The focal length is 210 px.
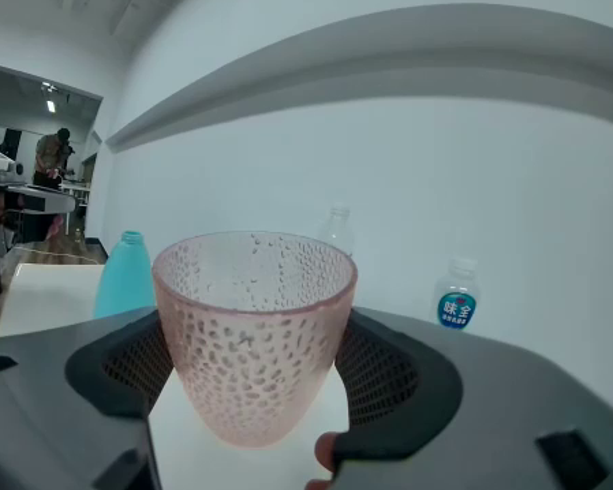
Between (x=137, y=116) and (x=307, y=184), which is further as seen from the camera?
(x=137, y=116)

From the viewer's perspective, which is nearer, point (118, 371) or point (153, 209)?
point (118, 371)

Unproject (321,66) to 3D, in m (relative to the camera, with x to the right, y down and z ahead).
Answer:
(0.086, -0.604, 0.564)

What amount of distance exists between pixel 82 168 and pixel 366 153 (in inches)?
208.97

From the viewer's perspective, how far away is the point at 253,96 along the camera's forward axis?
0.714 meters

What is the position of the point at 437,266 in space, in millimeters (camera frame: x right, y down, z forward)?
(312, 59, 482)

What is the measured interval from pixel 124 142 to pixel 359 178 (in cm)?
272.9

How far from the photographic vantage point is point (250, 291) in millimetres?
107

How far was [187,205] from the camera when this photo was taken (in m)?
0.935

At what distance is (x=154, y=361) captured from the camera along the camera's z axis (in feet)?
0.210

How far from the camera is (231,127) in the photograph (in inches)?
30.64

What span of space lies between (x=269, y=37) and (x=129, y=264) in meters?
0.778

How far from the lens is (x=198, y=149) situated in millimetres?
894

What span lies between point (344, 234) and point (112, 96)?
3.889 meters

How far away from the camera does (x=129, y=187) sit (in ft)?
4.772

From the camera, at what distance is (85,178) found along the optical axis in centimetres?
253.3
